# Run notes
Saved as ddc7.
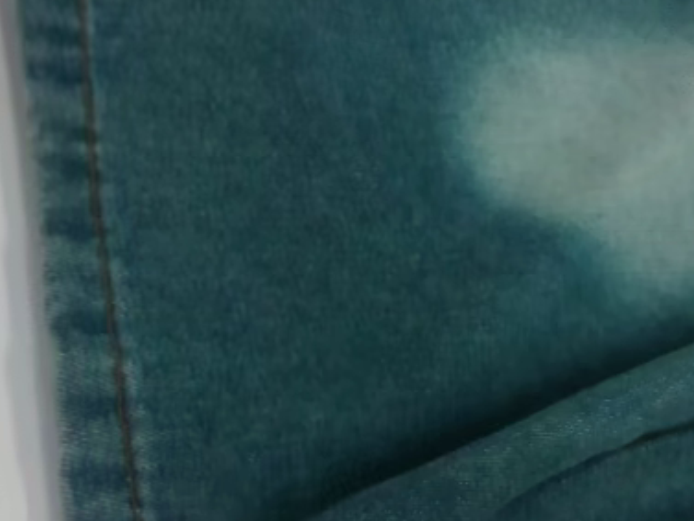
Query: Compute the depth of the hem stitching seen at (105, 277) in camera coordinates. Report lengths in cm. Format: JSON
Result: {"value_cm": 24.8}
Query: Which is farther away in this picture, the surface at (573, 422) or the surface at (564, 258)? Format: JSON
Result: {"value": "surface at (564, 258)"}
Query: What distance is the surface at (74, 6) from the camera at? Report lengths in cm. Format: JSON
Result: {"value_cm": 27.9}
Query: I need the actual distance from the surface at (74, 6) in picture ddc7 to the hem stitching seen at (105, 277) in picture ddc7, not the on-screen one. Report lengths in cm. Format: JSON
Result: {"value_cm": 7.4}
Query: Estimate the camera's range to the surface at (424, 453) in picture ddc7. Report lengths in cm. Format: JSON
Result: {"value_cm": 26.0}
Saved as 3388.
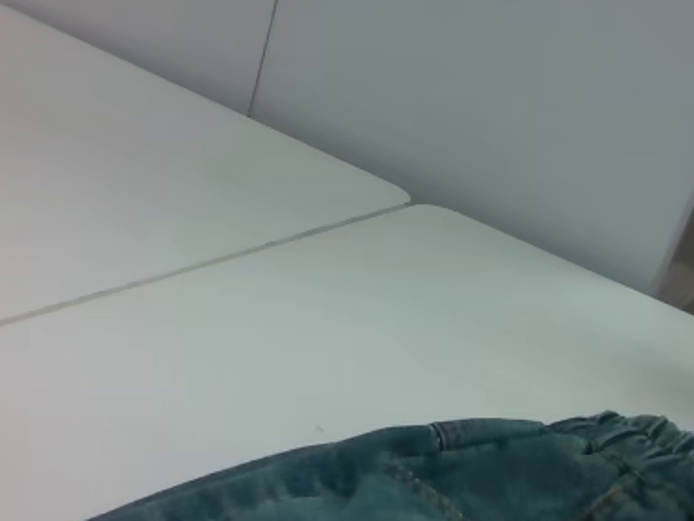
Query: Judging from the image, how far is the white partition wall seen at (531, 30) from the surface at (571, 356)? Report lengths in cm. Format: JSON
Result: {"value_cm": 29.7}
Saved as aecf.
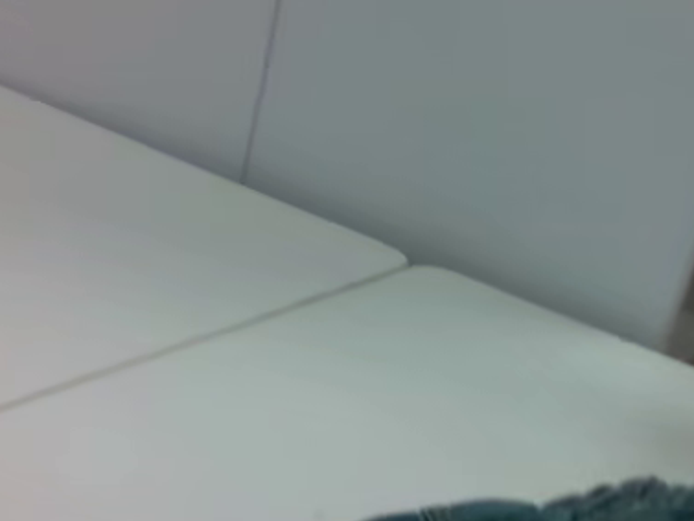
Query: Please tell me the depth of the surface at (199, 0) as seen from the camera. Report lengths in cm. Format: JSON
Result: {"value_cm": 97.0}
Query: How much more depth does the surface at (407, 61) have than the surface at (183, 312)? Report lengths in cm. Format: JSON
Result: {"value_cm": 21.4}
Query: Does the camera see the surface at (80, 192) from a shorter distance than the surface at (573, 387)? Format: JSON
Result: {"value": false}
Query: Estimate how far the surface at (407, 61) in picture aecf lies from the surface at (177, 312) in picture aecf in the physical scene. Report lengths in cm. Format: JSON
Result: {"value_cm": 32.2}
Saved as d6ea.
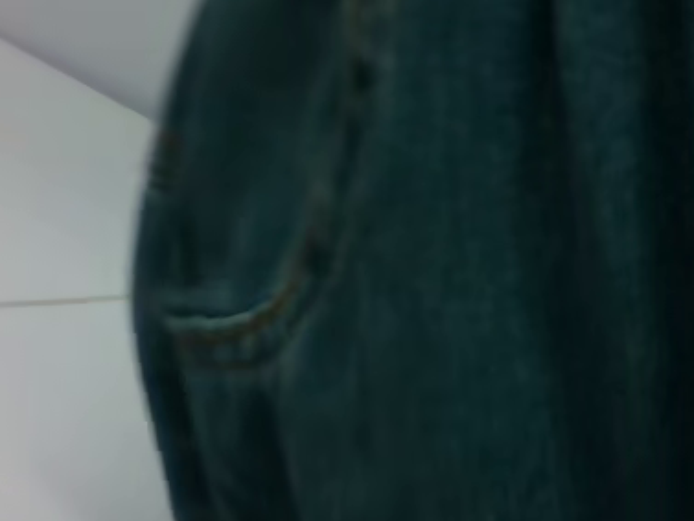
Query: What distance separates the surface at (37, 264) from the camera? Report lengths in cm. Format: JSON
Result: {"value_cm": 51.4}
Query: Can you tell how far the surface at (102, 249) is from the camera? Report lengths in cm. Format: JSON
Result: {"value_cm": 56.4}
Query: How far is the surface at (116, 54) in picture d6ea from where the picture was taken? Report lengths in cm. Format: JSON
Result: {"value_cm": 93.8}
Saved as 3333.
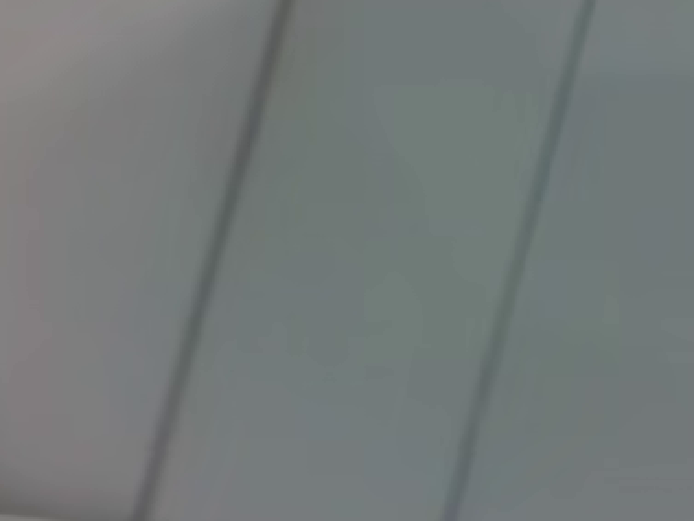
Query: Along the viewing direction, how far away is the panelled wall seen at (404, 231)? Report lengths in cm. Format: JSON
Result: {"value_cm": 121.0}
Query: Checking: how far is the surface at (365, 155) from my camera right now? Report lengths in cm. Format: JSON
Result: {"value_cm": 117.2}
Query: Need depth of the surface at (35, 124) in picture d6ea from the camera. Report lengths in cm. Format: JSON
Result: {"value_cm": 76.1}
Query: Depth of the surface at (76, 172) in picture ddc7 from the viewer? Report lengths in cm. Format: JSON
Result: {"value_cm": 25.7}
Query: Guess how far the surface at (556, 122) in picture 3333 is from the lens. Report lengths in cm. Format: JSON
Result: {"value_cm": 133.3}
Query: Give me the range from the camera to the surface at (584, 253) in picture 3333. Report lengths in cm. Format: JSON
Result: {"value_cm": 126.0}
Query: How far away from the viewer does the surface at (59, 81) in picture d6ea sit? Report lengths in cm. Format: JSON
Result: {"value_cm": 92.6}
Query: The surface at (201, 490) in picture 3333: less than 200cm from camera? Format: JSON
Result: {"value": true}
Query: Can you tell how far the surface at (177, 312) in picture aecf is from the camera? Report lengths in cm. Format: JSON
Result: {"value_cm": 66.9}
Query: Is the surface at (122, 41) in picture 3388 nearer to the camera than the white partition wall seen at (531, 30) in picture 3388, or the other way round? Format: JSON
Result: {"value": "white partition wall seen at (531, 30) in picture 3388"}
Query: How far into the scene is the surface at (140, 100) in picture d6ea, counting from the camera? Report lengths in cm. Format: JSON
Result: {"value_cm": 92.6}
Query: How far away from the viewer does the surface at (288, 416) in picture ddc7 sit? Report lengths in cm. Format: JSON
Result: {"value_cm": 24.9}
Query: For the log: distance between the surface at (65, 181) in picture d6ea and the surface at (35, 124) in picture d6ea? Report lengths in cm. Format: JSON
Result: {"value_cm": 12.3}
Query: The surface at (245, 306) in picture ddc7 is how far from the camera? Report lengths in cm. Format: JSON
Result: {"value_cm": 25.8}
